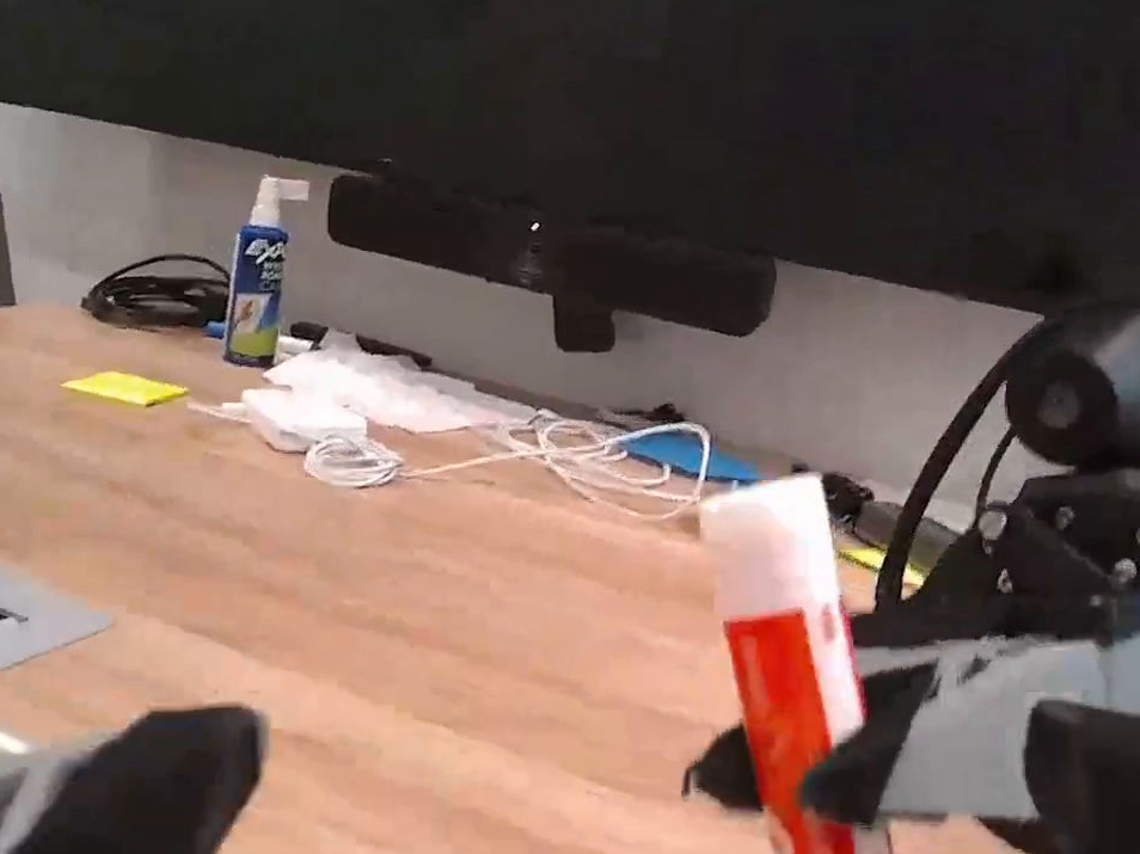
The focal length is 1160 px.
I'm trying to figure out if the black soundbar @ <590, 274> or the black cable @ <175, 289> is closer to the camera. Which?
the black soundbar

